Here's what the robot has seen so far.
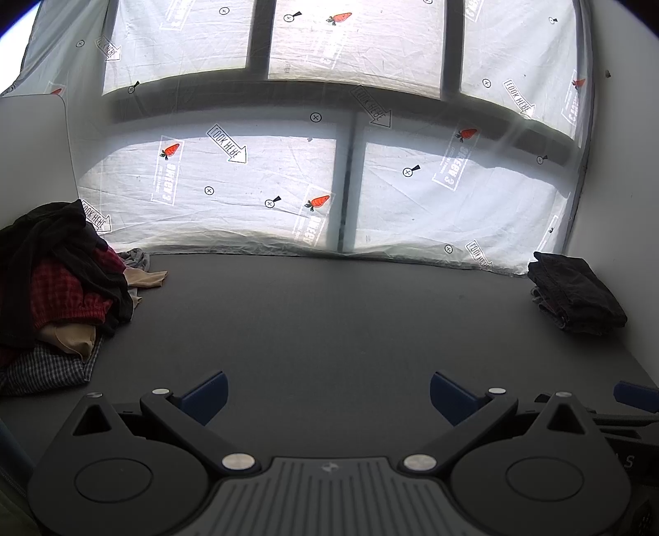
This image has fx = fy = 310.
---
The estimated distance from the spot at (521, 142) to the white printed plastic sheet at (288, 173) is 73.4 centimeters.
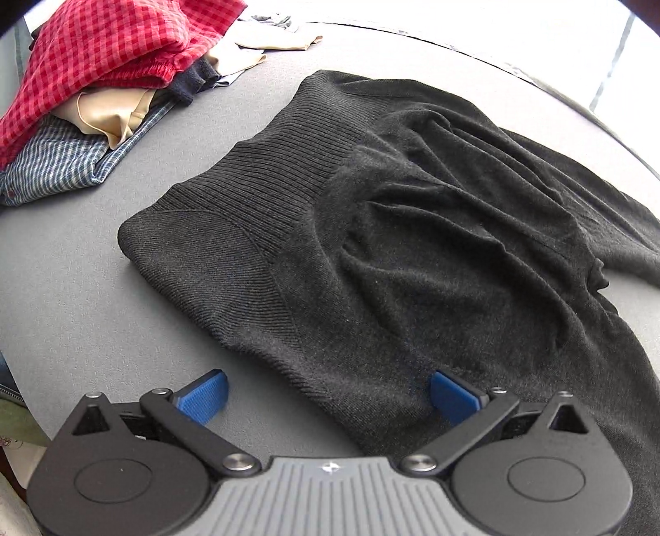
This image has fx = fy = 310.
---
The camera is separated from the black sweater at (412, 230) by 18.3 centimeters.
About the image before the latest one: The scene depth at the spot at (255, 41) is 59.5 centimeters.
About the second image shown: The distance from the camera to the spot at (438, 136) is 22.4 centimeters.
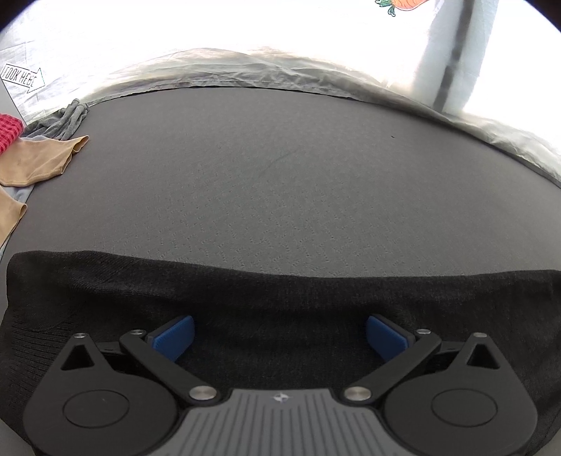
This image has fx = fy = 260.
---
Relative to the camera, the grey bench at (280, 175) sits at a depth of 22.0 centimeters.
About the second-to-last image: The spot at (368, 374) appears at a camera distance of 14.6 centimeters.
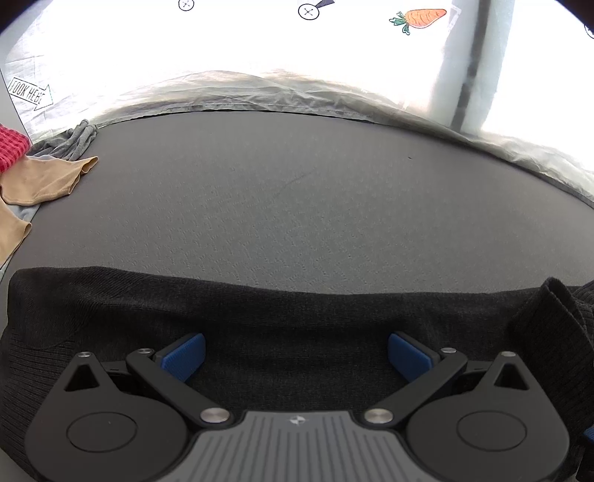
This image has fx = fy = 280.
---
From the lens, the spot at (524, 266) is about 18.6 centimeters away.
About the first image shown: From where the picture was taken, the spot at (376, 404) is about 45.9 centimeters away.
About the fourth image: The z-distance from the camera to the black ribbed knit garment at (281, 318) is 14.0 centimeters.
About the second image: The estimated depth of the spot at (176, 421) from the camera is 7.5 centimeters.
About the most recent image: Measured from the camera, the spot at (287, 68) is 32.2 centimeters away.
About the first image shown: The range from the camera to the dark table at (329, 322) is 64.1 centimeters.
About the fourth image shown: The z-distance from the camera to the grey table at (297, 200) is 22.7 centimeters.
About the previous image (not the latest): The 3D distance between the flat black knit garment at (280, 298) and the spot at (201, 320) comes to 4.5 centimeters.
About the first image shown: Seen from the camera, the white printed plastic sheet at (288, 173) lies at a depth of 80.6 centimeters.
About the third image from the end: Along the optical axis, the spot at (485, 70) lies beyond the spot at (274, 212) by 17.7 centimeters.
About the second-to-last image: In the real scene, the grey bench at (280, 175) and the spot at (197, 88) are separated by 25.7 centimeters, point to point.
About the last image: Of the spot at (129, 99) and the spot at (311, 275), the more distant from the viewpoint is the spot at (129, 99).
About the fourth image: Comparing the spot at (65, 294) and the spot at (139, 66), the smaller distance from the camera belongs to the spot at (65, 294).
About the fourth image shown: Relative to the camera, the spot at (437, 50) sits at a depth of 22.9 centimeters.
